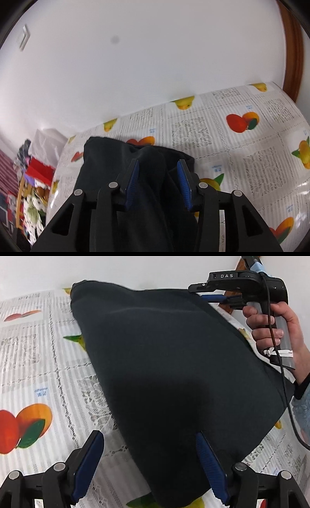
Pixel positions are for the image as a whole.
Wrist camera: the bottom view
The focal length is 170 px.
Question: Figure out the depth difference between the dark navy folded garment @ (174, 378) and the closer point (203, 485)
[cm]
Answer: 4.5

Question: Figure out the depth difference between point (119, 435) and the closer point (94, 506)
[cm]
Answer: 5.5

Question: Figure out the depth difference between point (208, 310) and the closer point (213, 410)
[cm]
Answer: 11.9

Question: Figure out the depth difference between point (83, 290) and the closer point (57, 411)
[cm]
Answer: 9.6

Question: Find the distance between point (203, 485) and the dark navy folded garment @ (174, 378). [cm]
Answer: 10.0

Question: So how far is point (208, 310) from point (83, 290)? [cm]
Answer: 22.4

